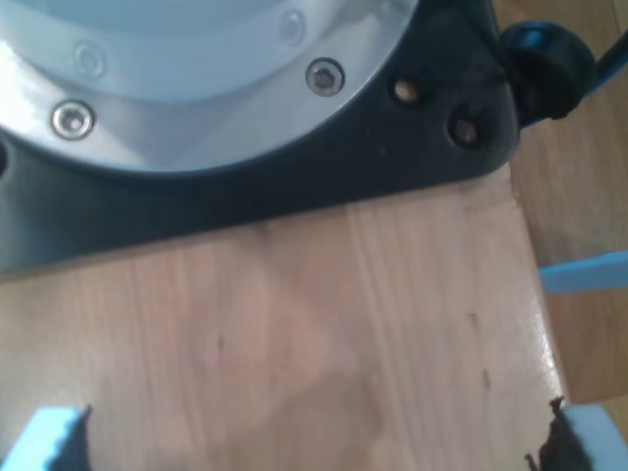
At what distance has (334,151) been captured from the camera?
0.557 ft

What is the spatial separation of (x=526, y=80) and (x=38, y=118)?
11.3 cm

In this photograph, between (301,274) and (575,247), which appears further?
(575,247)

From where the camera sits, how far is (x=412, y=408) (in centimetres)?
18.5

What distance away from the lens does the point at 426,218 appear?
189 mm

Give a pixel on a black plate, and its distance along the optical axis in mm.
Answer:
(348, 172), 182 mm

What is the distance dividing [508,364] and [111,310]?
0.306ft

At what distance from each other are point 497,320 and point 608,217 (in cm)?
96.6

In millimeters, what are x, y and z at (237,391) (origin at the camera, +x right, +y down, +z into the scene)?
(-17, 35, 180)

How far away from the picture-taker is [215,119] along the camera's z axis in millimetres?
152

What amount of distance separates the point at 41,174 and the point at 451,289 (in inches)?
3.82

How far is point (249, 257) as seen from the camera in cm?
18.3

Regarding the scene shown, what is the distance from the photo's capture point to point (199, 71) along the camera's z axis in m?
0.123

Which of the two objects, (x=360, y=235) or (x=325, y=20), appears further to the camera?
(x=360, y=235)

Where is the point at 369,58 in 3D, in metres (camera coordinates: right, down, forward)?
(0.012, -0.038, 0.167)

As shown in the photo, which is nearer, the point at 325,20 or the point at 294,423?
the point at 325,20

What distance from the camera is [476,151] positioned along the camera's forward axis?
0.184m

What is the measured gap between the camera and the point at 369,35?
0.162 m
